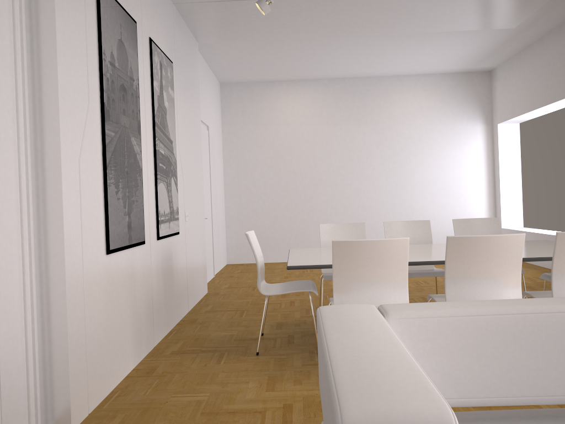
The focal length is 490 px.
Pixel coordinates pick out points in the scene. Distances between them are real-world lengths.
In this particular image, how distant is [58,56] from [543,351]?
257cm

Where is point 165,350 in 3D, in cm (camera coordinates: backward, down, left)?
(-397, 121, 95)

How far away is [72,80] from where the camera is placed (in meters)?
2.76

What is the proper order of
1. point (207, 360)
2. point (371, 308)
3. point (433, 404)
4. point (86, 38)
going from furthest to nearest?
point (207, 360), point (86, 38), point (371, 308), point (433, 404)

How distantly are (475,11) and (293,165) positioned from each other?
447 centimetres

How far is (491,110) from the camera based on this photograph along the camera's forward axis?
9.32 m

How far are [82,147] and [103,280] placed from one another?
844mm

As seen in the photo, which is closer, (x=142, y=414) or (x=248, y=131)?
(x=142, y=414)

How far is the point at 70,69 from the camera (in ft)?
8.97

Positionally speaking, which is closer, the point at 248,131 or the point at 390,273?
the point at 390,273

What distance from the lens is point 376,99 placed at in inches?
369

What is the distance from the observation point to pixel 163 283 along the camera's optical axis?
4420mm

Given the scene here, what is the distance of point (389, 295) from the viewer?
3056mm

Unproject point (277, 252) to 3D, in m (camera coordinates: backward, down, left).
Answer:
(-9.45, 0.97, 0.10)

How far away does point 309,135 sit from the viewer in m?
9.42

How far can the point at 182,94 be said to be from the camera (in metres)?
5.48

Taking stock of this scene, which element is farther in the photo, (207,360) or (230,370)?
(207,360)

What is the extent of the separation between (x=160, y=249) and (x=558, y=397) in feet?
11.7

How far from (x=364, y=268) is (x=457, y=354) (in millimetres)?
1693

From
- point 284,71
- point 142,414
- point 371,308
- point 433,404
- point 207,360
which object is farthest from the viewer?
point 284,71

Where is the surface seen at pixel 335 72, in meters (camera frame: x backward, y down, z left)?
(-8.99, -2.37, -0.98)

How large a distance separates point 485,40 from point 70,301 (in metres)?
7.04

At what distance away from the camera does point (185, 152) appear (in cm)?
551
